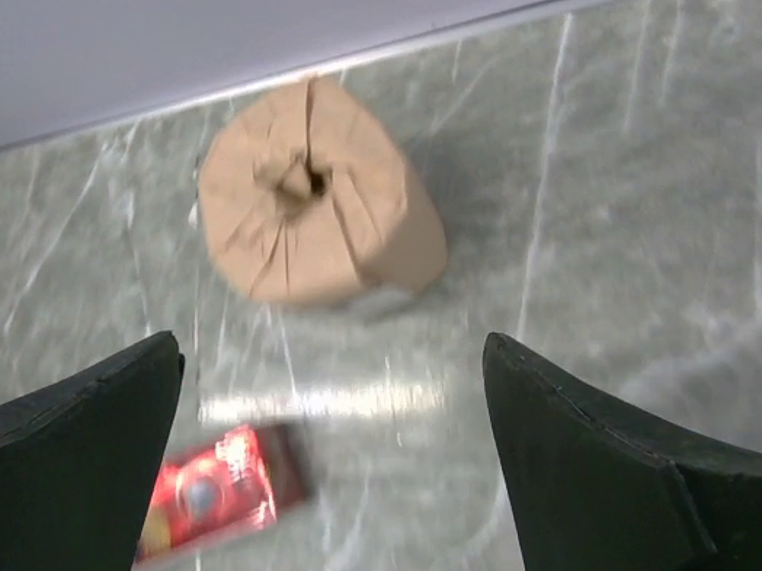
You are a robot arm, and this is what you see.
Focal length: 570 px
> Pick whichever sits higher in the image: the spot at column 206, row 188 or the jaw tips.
the spot at column 206, row 188
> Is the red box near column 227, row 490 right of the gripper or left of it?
left
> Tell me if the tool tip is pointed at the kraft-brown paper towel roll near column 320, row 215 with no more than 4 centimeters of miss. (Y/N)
N
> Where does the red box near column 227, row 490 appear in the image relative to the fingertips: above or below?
below
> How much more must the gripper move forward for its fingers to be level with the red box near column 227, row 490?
roughly 3.5 centimeters
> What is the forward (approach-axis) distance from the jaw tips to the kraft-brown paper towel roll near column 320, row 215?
roughly 10.7 centimeters
